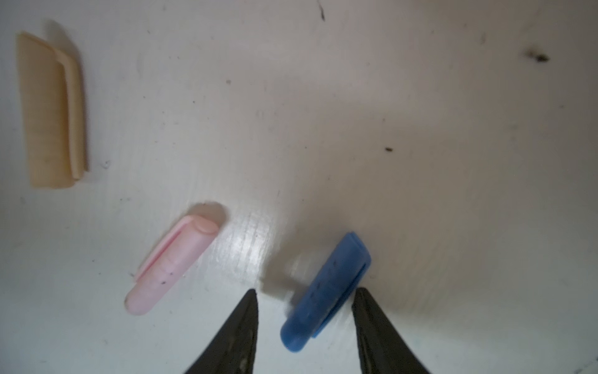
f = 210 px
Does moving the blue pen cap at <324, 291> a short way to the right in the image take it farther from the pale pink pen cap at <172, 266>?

yes

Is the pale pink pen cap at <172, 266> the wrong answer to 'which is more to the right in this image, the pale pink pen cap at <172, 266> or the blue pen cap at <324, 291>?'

yes

